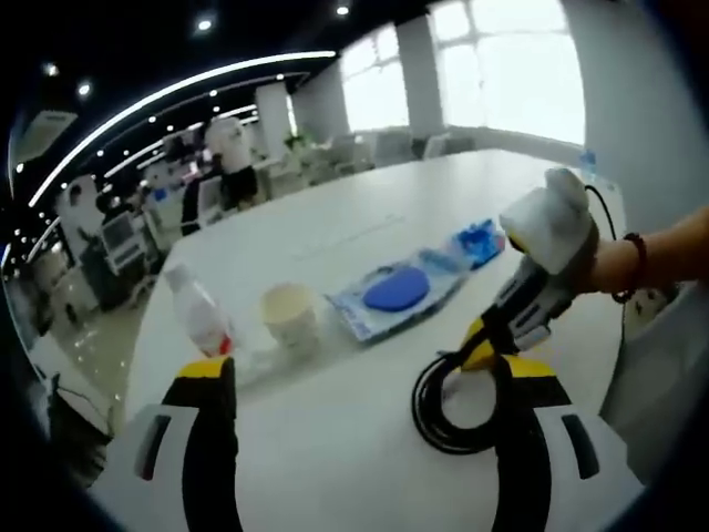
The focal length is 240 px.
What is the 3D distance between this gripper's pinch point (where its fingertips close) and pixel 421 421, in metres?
0.13

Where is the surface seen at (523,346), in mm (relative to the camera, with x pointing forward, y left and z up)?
(156, -135, -73)

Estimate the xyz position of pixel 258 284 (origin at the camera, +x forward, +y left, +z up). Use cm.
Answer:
(43.5, 21.0, -4.8)

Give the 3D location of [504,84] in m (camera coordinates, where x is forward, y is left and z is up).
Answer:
(1.548, -1.414, 1.763)

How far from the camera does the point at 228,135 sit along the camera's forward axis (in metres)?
1.83

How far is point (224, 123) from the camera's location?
1.75 m

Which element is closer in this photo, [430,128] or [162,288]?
[162,288]

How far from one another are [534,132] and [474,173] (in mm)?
1547

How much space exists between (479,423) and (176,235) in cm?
439.1

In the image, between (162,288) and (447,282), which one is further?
(162,288)

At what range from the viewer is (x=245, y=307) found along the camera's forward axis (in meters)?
0.38

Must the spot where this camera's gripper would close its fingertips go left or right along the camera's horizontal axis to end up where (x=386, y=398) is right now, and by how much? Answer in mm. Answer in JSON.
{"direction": "right", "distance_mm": 26}

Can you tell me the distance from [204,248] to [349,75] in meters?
4.35

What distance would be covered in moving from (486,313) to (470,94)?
9.123 ft

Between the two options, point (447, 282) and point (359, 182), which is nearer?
point (447, 282)

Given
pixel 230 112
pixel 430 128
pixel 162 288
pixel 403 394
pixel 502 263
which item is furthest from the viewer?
pixel 230 112

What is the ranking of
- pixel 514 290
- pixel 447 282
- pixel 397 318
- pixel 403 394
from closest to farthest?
pixel 514 290
pixel 403 394
pixel 397 318
pixel 447 282

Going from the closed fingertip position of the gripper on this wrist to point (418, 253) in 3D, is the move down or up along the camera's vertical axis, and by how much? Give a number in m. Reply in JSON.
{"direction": "up", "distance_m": 0.063}

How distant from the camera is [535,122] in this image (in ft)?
4.94

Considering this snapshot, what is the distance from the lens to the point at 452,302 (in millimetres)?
328

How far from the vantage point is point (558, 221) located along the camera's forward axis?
0.408ft

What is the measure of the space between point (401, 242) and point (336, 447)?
0.41 m

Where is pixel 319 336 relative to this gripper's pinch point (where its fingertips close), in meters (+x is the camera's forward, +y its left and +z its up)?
(0.186, 0.059, -0.055)

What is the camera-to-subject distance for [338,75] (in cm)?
361.6

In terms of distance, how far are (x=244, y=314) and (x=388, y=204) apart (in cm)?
51.4

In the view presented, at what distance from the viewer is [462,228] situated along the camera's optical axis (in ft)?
1.68

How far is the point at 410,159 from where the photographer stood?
2.46 m
